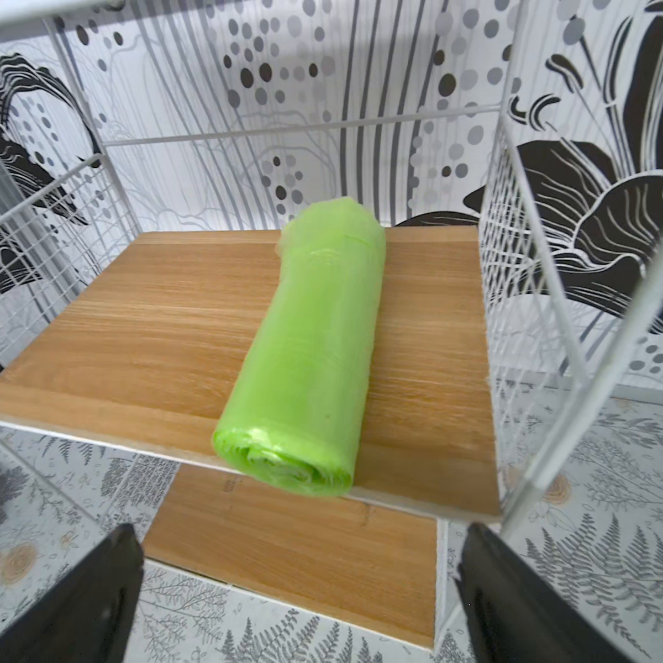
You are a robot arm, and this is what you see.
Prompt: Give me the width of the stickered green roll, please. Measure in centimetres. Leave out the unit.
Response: 5.2

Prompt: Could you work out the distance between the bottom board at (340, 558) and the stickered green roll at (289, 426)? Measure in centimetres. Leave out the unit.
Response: 28.1

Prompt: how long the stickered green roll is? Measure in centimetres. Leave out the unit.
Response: 14.1

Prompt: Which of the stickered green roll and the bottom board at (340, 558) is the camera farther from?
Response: bottom board

